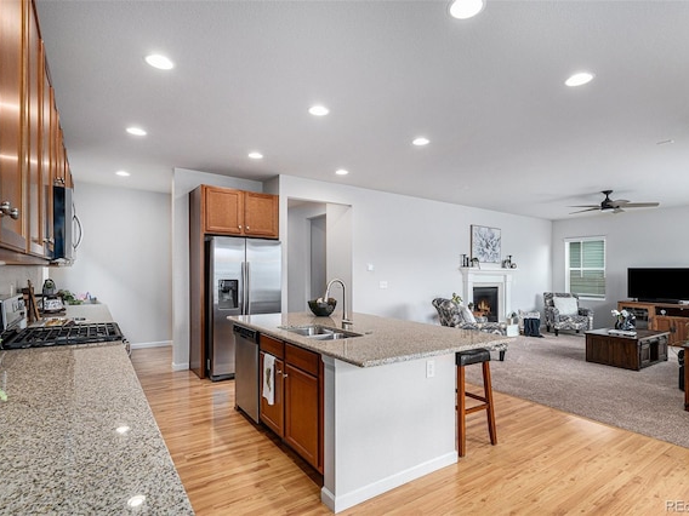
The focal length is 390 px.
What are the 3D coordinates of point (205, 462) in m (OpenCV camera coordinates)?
(-0.96, 1.41, 2.76)

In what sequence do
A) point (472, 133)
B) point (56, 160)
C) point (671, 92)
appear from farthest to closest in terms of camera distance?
point (472, 133) > point (671, 92) > point (56, 160)

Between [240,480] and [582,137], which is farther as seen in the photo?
[582,137]

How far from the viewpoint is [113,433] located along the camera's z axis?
105cm

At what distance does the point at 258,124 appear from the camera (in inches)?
138

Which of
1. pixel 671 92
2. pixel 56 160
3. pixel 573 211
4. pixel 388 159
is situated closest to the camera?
pixel 56 160

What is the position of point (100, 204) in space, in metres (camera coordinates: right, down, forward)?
(-3.82, -0.85, 6.28)

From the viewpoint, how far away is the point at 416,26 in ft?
6.78

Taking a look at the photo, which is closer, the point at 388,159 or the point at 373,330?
the point at 373,330

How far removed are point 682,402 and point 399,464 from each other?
3.37 meters

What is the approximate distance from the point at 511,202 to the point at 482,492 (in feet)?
19.8

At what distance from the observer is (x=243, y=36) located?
2.20 meters

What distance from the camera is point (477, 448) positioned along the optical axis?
2926 mm

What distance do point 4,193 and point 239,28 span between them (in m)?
1.61

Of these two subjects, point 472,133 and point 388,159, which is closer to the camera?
point 472,133

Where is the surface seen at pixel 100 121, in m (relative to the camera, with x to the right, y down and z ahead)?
(-2.15, -1.20, 3.53)

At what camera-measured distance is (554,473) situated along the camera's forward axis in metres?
2.58

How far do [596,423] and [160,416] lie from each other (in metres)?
3.87

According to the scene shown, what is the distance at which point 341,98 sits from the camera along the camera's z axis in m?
2.97

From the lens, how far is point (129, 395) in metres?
1.36

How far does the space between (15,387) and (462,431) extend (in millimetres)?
2545

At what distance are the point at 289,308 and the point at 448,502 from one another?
577 cm

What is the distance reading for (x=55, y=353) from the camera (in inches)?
80.7
